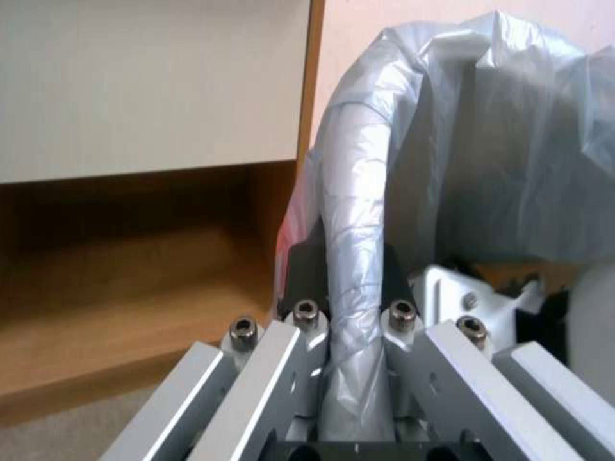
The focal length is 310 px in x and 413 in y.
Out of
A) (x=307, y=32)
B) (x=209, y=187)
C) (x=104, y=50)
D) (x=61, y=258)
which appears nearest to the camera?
(x=104, y=50)

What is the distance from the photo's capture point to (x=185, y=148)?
0.918ft

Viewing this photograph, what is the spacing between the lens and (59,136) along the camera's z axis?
24.0 centimetres

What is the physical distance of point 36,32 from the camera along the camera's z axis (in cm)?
20.6

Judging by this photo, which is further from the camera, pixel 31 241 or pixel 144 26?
pixel 31 241

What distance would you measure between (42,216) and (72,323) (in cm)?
20.5

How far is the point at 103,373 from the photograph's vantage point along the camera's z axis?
1.256 feet

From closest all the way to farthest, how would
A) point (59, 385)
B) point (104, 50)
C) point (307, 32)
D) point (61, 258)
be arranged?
1. point (104, 50)
2. point (307, 32)
3. point (59, 385)
4. point (61, 258)

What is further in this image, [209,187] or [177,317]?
[209,187]

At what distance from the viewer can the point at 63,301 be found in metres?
0.43

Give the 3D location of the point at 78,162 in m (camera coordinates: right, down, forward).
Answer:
(-0.190, -0.043, 0.254)

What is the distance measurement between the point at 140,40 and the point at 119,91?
1.38 inches

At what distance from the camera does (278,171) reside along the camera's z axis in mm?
417

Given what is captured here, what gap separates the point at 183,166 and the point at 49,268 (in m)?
0.33

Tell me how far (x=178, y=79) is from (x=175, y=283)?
292mm

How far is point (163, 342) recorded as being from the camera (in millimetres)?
415

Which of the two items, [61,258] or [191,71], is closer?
[191,71]

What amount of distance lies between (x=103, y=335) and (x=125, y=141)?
247mm

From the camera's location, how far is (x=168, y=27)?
23.0cm

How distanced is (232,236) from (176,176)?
166 millimetres

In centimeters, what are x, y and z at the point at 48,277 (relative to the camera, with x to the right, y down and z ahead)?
(-37.9, 5.0, 44.8)

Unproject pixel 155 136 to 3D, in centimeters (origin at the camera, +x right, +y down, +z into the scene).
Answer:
(-13.1, -6.2, 26.5)

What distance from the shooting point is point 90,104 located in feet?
0.78
